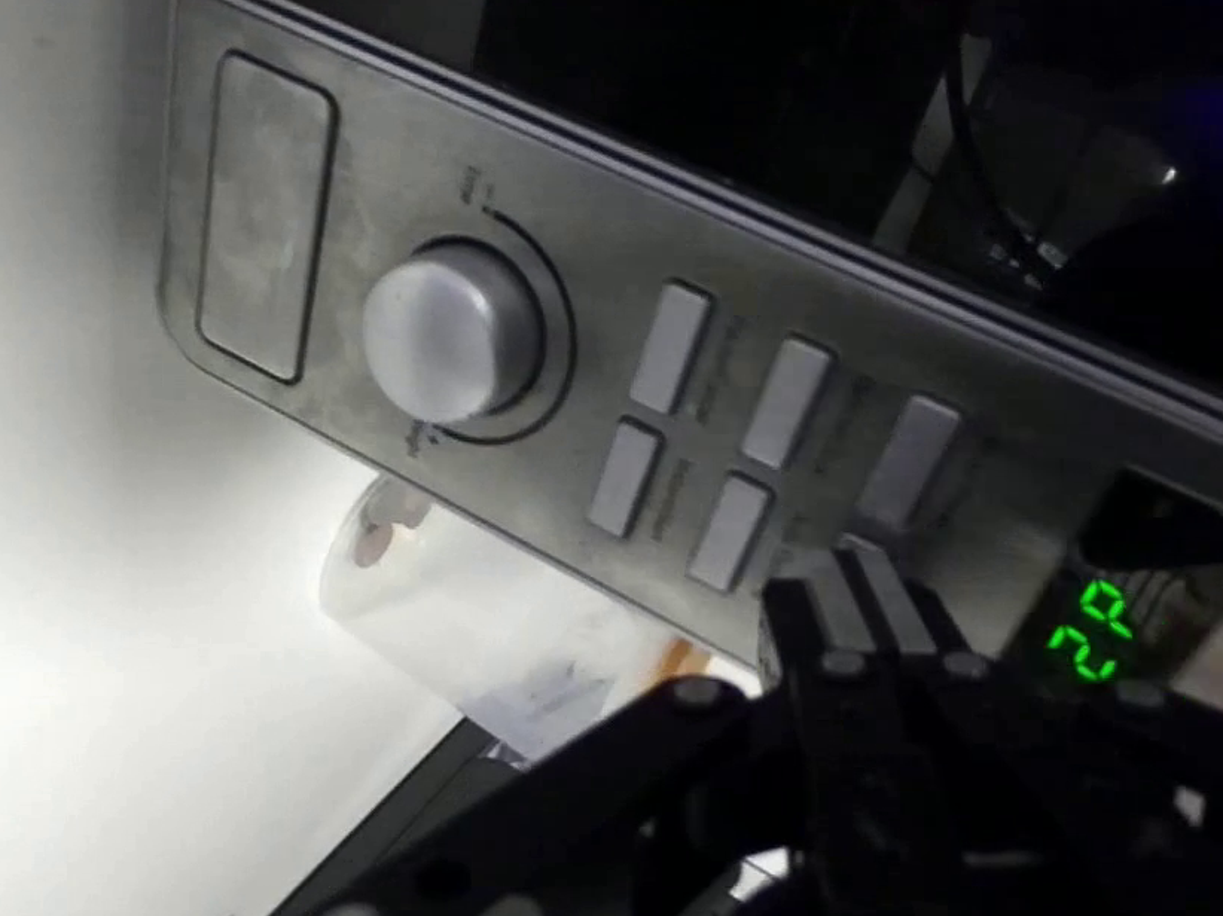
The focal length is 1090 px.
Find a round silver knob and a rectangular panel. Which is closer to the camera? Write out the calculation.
Round silver knob: pixel (450, 333), depth: about 19.8 cm
Rectangular panel: pixel (265, 220), depth: about 22.3 cm
Comparison: 19.8 < 22.3
Closer: round silver knob
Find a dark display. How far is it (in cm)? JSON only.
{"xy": [1122, 561], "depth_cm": 17.2}
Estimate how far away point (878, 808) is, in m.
0.095
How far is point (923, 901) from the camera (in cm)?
8.2
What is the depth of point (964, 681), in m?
0.125
